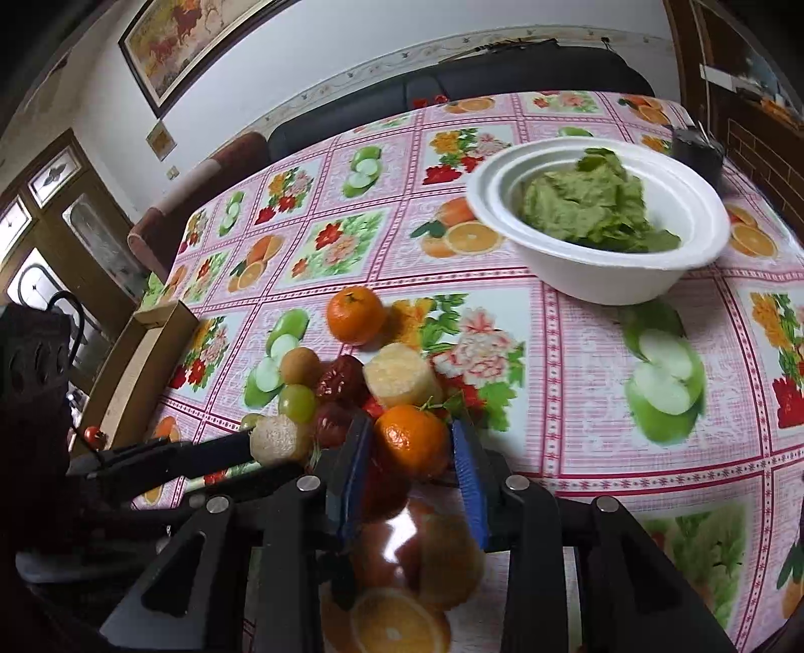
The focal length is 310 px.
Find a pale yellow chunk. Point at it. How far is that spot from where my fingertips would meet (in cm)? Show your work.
Where the fingertips would meet: at (412, 430), depth ≈ 12.9 cm
Pale yellow chunk: at (400, 374), depth ≈ 14.0 cm
Forward = object depth - fingertip depth = 14.0 - 12.9 = 1.1 cm
Right of the fingertips ≈ -0.6 cm
Down from the fingertips ≈ -2.3 cm
Distance = √(forward² + right² + down²) = √(1.1² + (-0.6)² + (-2.3)²) = 2.6 cm
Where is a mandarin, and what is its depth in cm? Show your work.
Location: (354, 313)
Edges: (342, 289), (368, 342)
Size in pixels = √((368 - 342)² + (342 - 289)²) = 59 px
Actual size ≈ 3.6 cm
Depth = focal length · actual size / size in pixels = 310 · 3.6 / 59 = 18.9 cm
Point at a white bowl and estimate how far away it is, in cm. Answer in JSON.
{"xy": [592, 286], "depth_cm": 12.4}
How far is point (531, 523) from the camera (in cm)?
6.1
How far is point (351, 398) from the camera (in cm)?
16.7
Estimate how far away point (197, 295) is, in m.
0.352
